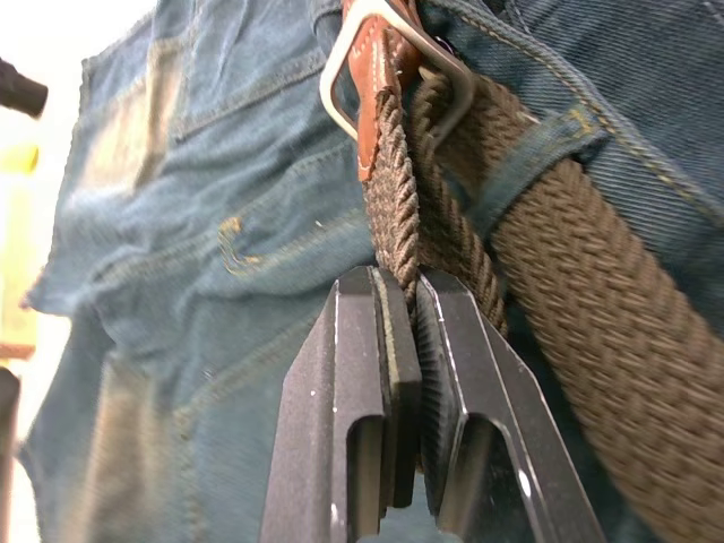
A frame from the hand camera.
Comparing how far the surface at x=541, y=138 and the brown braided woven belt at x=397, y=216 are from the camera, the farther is the surface at x=541, y=138.
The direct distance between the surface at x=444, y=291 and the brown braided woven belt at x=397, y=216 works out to 2.2 centimetres.
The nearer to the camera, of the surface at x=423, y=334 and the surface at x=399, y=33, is the surface at x=423, y=334.
